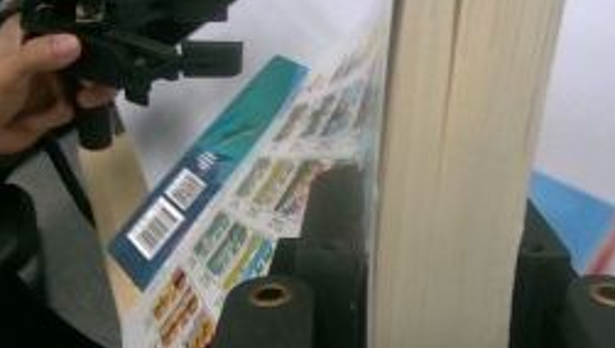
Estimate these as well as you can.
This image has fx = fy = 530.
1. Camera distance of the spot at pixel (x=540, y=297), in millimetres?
73 mm
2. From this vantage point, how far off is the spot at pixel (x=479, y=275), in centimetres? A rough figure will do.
6 cm
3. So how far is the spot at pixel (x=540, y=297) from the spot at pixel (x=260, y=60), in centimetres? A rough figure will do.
39 cm
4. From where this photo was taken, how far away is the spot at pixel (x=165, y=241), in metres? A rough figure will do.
0.34 m
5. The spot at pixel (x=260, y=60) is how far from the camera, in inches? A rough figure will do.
17 in
